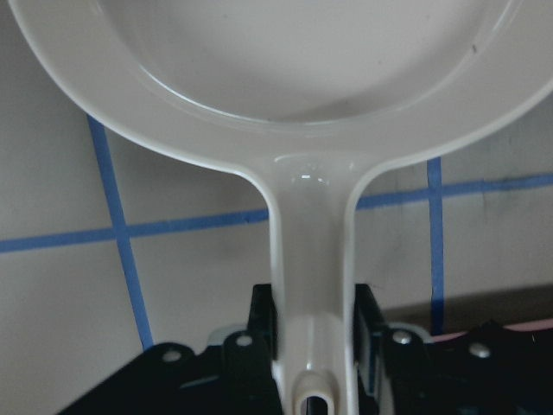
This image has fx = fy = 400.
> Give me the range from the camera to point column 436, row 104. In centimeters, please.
It's about 17.2 cm away.
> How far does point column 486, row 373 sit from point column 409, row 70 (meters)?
Best guess: 0.137 m.
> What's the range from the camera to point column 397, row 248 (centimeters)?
That's 31.5 cm.
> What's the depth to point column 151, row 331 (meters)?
Point column 151, row 331 sits about 0.322 m away.
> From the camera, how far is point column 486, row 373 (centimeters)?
Close to 9.7 cm.
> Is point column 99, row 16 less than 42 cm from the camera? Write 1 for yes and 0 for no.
1
